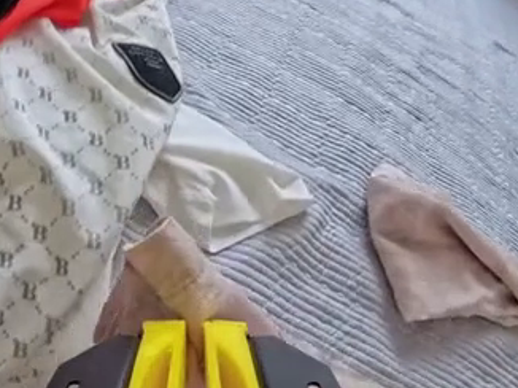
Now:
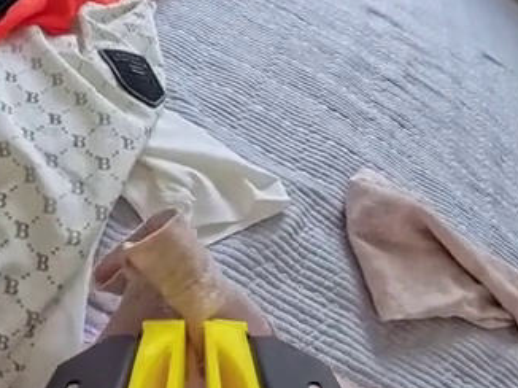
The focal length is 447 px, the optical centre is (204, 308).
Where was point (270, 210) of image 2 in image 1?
[294, 209]
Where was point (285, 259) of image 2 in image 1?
[308, 259]
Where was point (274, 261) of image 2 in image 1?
[296, 261]
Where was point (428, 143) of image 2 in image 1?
[444, 137]
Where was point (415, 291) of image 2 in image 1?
[437, 290]
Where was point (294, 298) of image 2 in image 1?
[317, 298]
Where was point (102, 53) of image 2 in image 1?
[116, 47]
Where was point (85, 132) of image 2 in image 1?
[101, 130]
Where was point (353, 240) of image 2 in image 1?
[375, 238]
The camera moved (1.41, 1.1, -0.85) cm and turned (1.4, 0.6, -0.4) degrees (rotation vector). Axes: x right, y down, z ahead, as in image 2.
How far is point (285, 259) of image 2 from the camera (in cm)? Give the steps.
Same point in image 1: (308, 259)
Lens distortion: small
With the camera's turn undone = (308, 259) rotated by (-1.4, -0.6, 0.4) degrees = (303, 271)
Parallax in x = 303 - 285 = 18 px
Pixels from centre = 303 - 204 = 99 px
Depth = (focal length · move right - pixels from centre · move ahead) / parallax = (447 · 1.41 - 99 · (-0.85)) / 18 = (630.27 - (-84.15)) / 18 = 714.42 / 18 = 39.7 cm
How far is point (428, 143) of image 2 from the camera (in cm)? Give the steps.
Same point in image 1: (444, 137)
Lens distortion: too large to triangulate
Depth ≈ 57.1 cm
